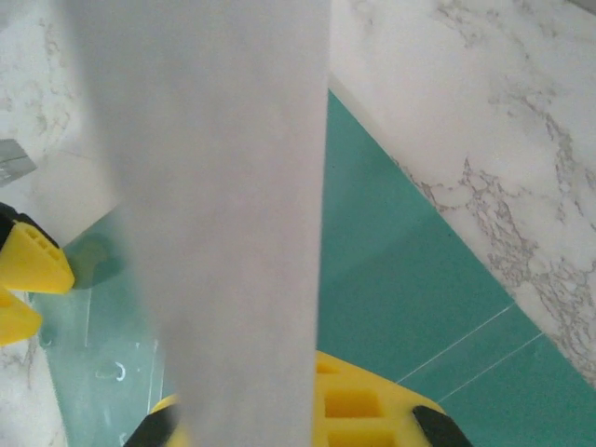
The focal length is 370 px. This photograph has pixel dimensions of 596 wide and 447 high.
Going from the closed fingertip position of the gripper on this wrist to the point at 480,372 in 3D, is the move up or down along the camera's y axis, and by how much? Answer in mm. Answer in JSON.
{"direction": "down", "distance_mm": 47}

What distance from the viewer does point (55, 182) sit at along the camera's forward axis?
1.120 ft

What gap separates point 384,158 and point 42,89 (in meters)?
0.367

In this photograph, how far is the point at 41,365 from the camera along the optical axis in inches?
11.48

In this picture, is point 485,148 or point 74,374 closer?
point 485,148

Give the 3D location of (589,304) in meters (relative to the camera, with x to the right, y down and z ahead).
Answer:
(0.162, 0.043, 0.201)

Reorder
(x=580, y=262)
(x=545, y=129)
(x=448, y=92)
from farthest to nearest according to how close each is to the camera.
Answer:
(x=448, y=92), (x=545, y=129), (x=580, y=262)

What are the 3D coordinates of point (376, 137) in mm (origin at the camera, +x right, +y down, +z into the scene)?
(57, -64, 263)

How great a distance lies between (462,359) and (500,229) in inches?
3.23

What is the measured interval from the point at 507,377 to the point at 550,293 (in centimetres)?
5.4

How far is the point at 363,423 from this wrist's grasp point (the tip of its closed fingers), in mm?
36

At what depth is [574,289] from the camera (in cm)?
20.5

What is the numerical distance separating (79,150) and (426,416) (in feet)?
1.241

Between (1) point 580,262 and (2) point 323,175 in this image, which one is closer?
(1) point 580,262

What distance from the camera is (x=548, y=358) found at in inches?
7.85

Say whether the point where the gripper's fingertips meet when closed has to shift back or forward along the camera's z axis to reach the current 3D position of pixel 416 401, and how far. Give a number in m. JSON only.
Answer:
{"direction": "back", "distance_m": 0.028}

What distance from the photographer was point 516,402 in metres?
0.198

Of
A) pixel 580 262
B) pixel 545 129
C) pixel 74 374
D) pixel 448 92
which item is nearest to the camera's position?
pixel 580 262

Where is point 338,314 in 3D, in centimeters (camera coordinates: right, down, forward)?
(2.6, 5.7, 23.7)

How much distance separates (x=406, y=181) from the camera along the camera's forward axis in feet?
0.813

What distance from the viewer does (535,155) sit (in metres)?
0.230

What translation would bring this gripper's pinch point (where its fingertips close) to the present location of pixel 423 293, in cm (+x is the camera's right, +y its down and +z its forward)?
(7.7, 0.6, 13.3)

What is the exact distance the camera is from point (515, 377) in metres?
0.201

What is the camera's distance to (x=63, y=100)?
14.55 inches

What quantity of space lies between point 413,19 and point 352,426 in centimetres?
30.5

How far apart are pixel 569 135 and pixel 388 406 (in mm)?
241

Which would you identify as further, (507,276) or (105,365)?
(105,365)
